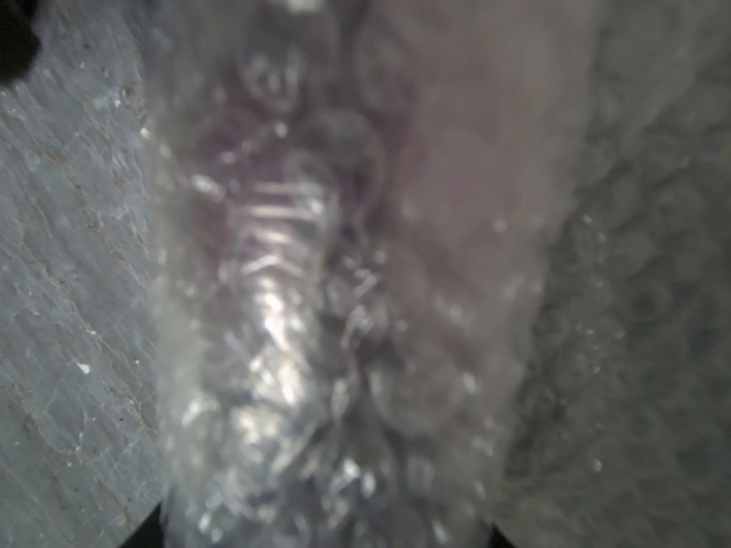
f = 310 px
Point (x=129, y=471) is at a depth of 11.8cm.
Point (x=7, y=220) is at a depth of 10.0cm.
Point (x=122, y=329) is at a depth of 10.3cm.
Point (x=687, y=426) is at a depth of 8.8cm.
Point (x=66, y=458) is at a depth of 12.2cm.
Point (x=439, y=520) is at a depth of 8.2cm.
